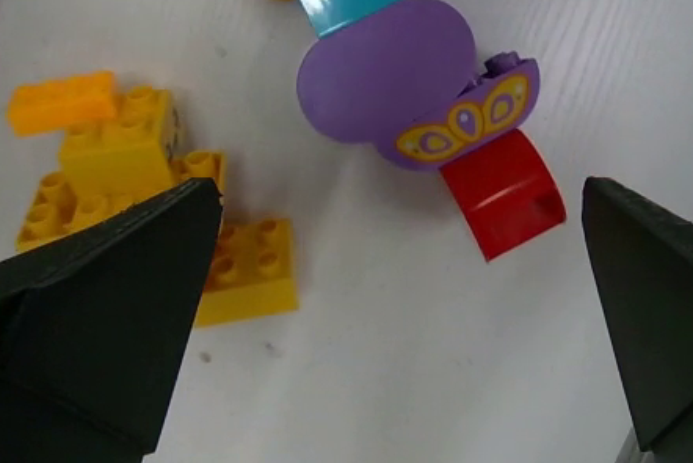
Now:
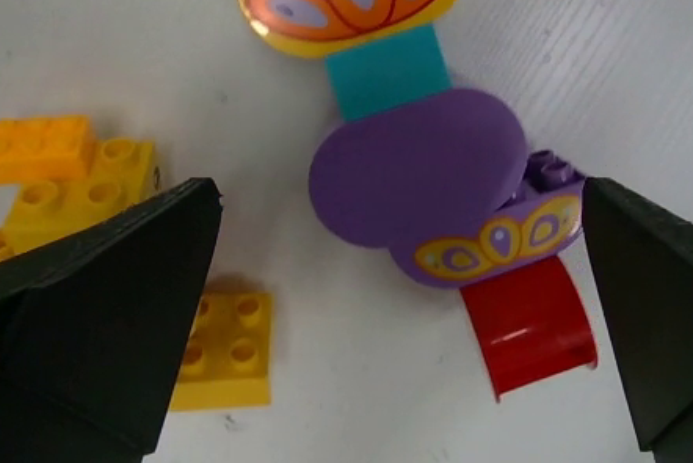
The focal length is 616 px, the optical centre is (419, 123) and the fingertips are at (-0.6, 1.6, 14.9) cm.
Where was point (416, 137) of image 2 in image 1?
[380, 41]
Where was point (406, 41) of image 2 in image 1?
out of view
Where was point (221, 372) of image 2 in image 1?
[251, 277]
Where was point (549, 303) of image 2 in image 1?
[517, 172]
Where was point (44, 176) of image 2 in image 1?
[84, 117]
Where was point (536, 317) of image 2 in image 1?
[507, 184]
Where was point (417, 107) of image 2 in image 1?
[377, 16]
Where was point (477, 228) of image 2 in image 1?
[444, 113]
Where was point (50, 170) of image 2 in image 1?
[88, 112]
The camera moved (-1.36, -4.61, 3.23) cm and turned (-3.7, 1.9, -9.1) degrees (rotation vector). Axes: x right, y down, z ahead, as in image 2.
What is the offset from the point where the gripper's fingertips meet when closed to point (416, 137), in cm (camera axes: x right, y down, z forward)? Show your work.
Same point in image 1: (380, 41)
Lens distortion: small
Without the rotation = (380, 41) rotated by (3.7, -1.9, 9.1) degrees = (376, -7)
Disparity in y = -7 − 137 = -144 px
Pixels from centre = -7 − 123 = -130 px
Depth = (focal length × move down − pixels from centre × move ahead) ÷ disparity = (616 × (-4.61) − (-130) × 3.23) ÷ (-144) = (-2839.76 − (-419.9)) ÷ (-144) = -2419.86 ÷ (-144) = 16.8 cm
Right of the camera = (x − centre x) × depth ÷ focal length = (416 − 419) × 16.8 ÷ 616 = -0.1 cm
Down from the camera = (y − centre y) × depth ÷ focal length = (137 − 123) × 16.8 ÷ 616 = 0.4 cm
From the fingertips = (right, down, depth) − fingertips = (-0.1, 0.4, 16.8) − (-0.6, 1.6, 14.9) = (0.5, -1.2, 1.9) cm
If I closed now, would that point be between the fingertips? no
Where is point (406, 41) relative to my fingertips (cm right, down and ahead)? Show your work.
Same point in image 1: out of view, so can't triangulate
Depth by eye ≈ 16.5 cm
Right of the camera = (x − centre x) × depth ÷ focal length = (406 − 419) × 16.5 ÷ 616 = -0.3 cm
Down from the camera = (y − centre y) × depth ÷ focal length = (41 − 123) × 16.5 ÷ 616 = -2.2 cm
From the fingertips = (right, down, depth) − fingertips = (-0.3, -2.2, 16.5) − (-0.6, 1.6, 14.9) = (0.3, -3.8, 1.6) cm
If I closed now, would that point be between the fingertips? no
